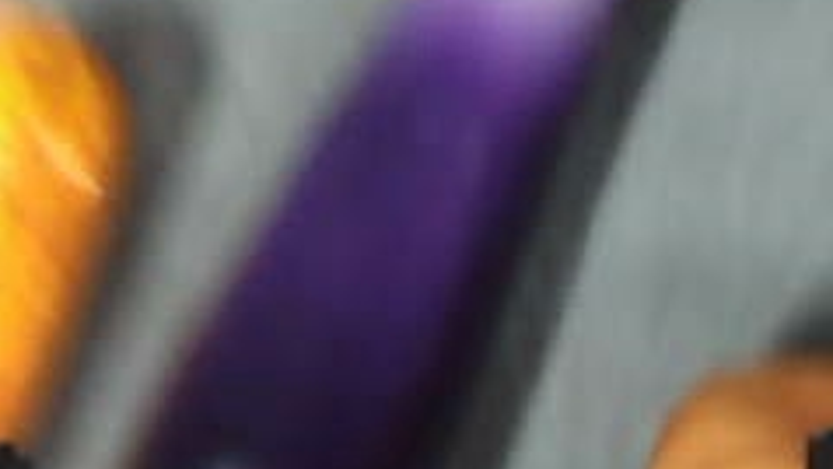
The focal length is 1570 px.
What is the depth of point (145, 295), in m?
0.310
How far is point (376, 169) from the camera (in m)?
0.255
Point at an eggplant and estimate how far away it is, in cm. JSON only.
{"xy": [306, 411], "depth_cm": 24.5}
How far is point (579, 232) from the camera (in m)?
0.275
